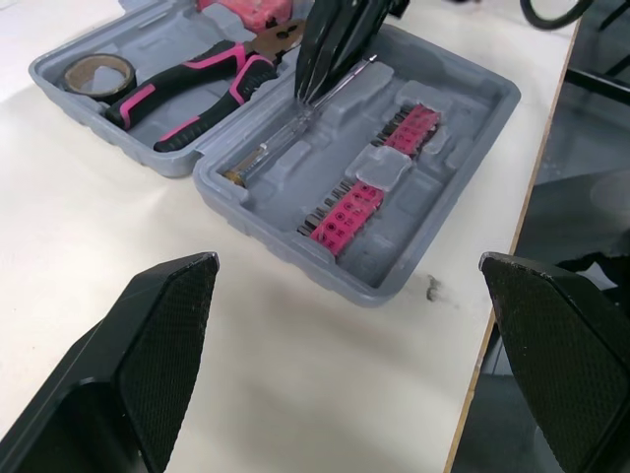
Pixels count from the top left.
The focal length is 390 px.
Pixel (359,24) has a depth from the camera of 20 cm.
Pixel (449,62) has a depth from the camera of 27 cm.
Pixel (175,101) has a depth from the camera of 24 cm.
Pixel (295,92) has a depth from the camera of 21 cm.
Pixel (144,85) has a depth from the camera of 23 cm.
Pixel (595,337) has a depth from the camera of 6 cm.
